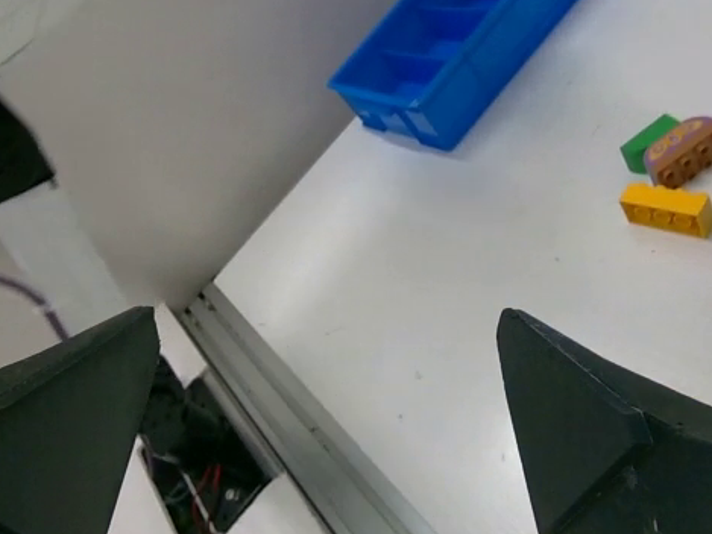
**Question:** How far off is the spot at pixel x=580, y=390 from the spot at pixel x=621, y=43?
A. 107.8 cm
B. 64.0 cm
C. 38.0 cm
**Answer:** B

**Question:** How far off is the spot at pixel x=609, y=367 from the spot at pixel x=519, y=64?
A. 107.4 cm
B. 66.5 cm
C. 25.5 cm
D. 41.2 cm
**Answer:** B

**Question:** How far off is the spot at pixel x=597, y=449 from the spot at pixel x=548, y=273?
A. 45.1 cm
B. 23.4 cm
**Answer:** A

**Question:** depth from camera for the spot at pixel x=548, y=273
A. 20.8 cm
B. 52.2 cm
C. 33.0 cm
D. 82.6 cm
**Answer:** B

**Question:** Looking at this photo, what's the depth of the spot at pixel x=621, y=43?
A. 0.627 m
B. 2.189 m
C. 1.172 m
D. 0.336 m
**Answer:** A

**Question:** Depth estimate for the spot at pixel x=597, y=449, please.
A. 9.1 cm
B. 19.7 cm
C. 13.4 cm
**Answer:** A

